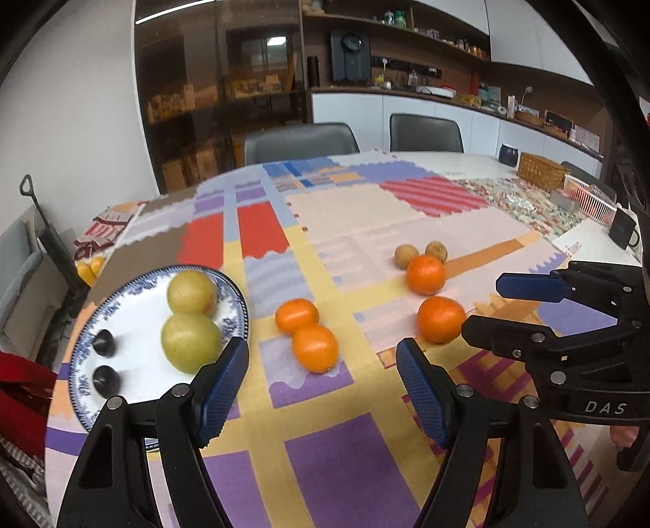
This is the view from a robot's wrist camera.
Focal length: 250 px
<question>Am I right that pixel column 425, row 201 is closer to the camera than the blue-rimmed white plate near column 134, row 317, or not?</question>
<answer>no</answer>
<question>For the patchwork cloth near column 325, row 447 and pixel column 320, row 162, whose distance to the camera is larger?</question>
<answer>pixel column 320, row 162</answer>
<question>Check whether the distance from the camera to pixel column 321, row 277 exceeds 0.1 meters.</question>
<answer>yes</answer>
